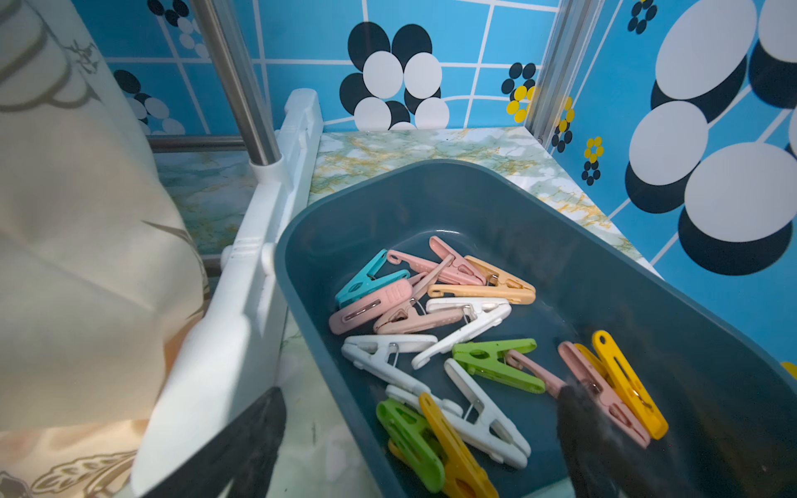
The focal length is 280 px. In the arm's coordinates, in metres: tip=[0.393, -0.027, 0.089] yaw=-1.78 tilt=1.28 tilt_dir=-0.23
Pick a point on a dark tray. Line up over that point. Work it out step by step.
Dark tray: at (431, 189)
Spot straight below the gripper: (407, 448)
Gap right in the picture ≈ 0.015 m
Gap up in the picture ≈ 0.169 m
Picture right, in the arm's axes = (cos(yaw), sin(yaw)) = (cos(-1.78), sin(-1.78)) = (-0.208, -0.978)
Picture up, in the arm's axes = (-sin(yaw), cos(yaw)) = (0.978, -0.208)
Move = gap right × picture right + gap up × picture up = 0.015 × (-0.208, -0.978) + 0.169 × (0.978, -0.208) = (0.162, -0.050) m
Goal = tip + move = (0.393, -0.027) + (0.162, -0.050) = (0.555, -0.077) m
Length of the move = √(0.162² + (-0.050)²) = 0.170 m
Lined up before moving (within 0.02 m)? 0.170 ≥ 0.02, so no
